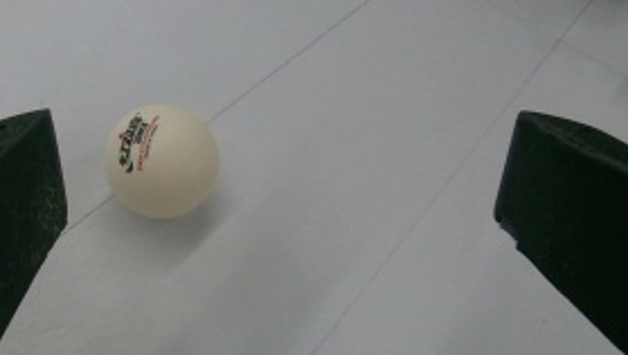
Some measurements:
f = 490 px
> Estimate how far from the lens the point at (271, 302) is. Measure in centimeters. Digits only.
16.8
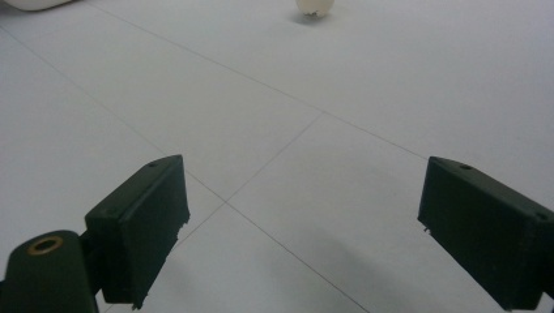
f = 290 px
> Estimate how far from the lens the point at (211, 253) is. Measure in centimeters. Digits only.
13.2
